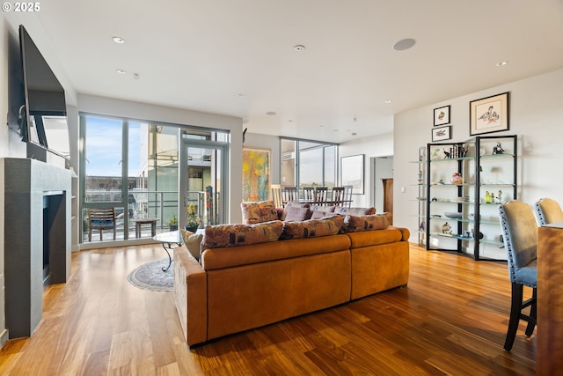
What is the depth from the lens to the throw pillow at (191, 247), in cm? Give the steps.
Opposite edges: (196, 233), (196, 260)
True span across the line of sight ~ 22.1 cm
Span in the image = 260 - 233 = 27 px
Focal length ~ 270 px
Distance from the camera = focal length * true span / span in the image = 270 * 22.1 / 27 = 221.0 cm
